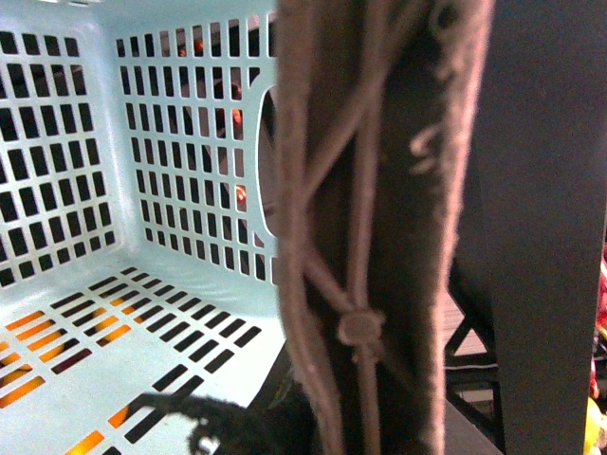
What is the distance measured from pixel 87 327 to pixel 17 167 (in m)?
0.128

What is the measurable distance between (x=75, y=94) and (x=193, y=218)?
13.0cm

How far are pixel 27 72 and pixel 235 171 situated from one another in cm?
16.0

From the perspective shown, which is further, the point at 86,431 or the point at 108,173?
the point at 108,173

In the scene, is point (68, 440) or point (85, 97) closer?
point (68, 440)

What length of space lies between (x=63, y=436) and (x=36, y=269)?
0.149 meters

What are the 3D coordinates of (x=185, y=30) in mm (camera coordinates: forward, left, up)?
(265, 83, 142)

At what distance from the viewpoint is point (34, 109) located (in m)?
0.269

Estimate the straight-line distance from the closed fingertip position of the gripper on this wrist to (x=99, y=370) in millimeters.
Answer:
222

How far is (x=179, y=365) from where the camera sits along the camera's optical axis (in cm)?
26.2

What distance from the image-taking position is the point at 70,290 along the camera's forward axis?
325mm

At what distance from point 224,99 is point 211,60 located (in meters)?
0.027

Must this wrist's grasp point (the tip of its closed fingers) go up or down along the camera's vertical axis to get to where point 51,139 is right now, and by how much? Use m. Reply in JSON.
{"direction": "up", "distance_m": 0.090}

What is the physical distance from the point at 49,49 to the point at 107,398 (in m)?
0.245

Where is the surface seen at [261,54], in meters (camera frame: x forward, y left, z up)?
(0.244, 0.027, 0.116)

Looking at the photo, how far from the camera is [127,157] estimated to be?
12.66 inches

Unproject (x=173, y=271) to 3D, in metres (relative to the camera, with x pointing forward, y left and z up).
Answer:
(0.327, 0.113, -0.034)

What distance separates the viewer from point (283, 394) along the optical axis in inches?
2.86

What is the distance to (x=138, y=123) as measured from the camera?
31.1 cm

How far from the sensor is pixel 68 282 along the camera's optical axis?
0.328m

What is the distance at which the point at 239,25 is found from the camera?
242 millimetres

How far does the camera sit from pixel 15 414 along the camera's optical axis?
0.222 m

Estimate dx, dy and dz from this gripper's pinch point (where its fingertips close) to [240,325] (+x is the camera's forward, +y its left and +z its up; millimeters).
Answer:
(189, 57, -50)

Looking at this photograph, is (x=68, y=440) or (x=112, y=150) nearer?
(x=68, y=440)
